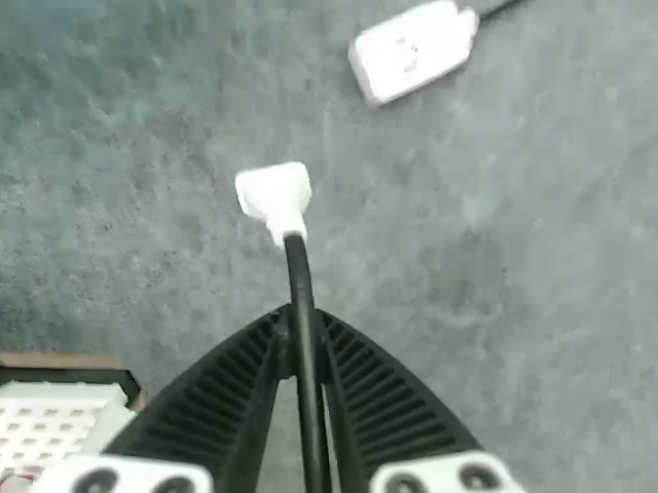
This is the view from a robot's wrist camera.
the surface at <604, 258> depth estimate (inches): 10
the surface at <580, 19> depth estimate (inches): 9
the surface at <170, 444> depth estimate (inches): 3
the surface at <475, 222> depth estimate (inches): 10
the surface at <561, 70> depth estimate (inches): 9
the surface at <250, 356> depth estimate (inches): 4
